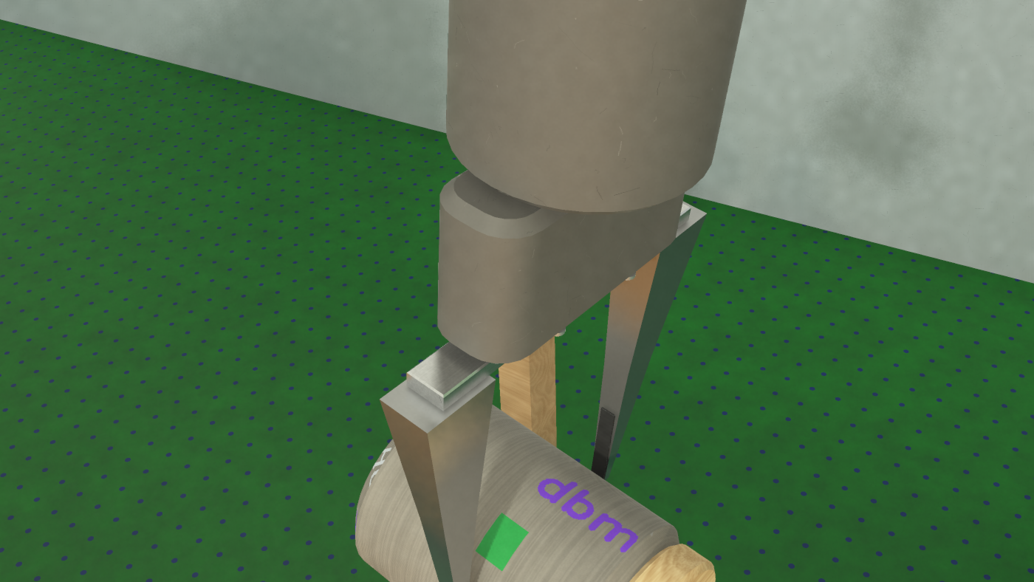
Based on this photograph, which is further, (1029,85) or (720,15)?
(1029,85)

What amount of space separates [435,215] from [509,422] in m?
2.15

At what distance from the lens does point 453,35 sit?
0.870 feet

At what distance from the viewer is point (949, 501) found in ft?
5.91

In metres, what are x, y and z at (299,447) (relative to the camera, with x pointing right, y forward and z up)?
(-0.382, 1.954, -0.274)

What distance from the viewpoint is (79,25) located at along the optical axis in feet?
11.20

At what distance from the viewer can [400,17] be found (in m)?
2.75

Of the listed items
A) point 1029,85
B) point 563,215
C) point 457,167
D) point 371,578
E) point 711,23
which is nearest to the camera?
point 711,23

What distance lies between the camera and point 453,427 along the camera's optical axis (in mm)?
299

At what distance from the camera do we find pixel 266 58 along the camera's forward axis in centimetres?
307.0

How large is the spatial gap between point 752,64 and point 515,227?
7.113ft

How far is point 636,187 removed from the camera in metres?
0.27

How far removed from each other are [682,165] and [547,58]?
0.152ft

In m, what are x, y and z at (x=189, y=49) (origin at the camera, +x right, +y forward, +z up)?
(-0.946, 3.214, 0.696)

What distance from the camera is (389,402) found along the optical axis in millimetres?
295

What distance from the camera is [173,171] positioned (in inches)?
108.70

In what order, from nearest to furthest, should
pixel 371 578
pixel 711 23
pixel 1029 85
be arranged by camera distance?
pixel 711 23 < pixel 371 578 < pixel 1029 85

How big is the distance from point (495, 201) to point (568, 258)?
0.03 m

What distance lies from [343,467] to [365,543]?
1.53 metres

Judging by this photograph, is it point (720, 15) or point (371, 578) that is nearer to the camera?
point (720, 15)

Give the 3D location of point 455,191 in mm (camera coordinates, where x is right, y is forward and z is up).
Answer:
(-15, 276, 25)

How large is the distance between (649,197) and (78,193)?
8.747ft
